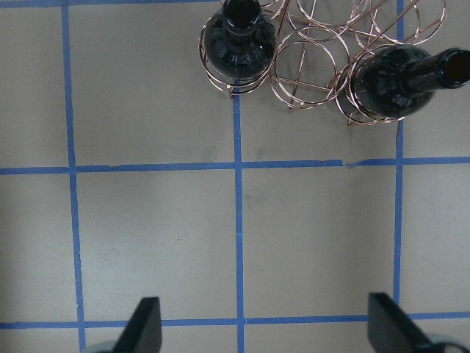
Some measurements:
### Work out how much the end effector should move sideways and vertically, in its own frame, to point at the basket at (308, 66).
9.0 cm to the right, then 18.4 cm up

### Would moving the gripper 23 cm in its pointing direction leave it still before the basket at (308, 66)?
yep

